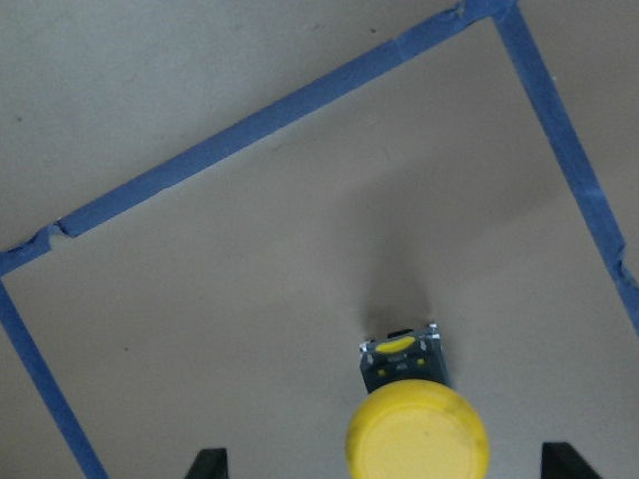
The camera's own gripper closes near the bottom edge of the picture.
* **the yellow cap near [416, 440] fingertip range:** 14 mm
